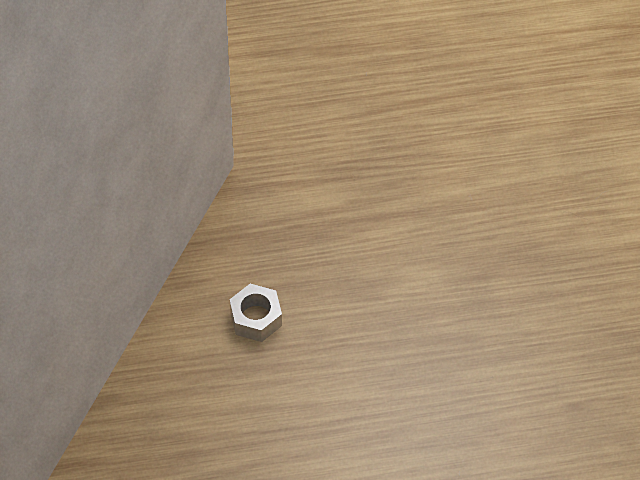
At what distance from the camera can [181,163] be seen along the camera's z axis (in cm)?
114.4

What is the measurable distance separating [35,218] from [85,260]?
103mm

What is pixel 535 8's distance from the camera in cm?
134.1

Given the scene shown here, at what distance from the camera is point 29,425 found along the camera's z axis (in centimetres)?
105.7

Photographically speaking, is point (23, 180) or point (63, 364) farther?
point (63, 364)

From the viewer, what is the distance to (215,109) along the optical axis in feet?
3.83

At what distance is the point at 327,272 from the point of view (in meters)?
1.21

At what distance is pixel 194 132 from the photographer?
114.5 centimetres

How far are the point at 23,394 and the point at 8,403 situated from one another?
19mm

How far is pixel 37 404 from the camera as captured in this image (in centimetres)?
105.6

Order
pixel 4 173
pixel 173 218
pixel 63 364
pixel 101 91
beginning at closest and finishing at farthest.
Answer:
pixel 4 173
pixel 101 91
pixel 63 364
pixel 173 218

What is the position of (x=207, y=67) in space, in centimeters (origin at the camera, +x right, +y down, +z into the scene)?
(-7.2, -11.0, 112.0)

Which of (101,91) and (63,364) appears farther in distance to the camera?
(63,364)

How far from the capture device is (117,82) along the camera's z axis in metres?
0.98

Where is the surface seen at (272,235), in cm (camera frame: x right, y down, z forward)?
(-3.3, -0.3, 123.0)

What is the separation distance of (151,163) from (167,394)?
0.552ft

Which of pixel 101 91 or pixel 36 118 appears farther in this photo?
pixel 101 91

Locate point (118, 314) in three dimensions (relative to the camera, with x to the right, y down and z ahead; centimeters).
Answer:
(-13.1, 4.8, 113.8)

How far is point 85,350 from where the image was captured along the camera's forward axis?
110.3 centimetres

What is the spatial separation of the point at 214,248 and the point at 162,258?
5.3 centimetres

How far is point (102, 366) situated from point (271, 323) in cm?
11.6

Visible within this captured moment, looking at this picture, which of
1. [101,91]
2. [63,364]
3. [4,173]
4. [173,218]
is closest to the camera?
[4,173]

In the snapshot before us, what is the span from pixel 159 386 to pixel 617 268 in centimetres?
32.8
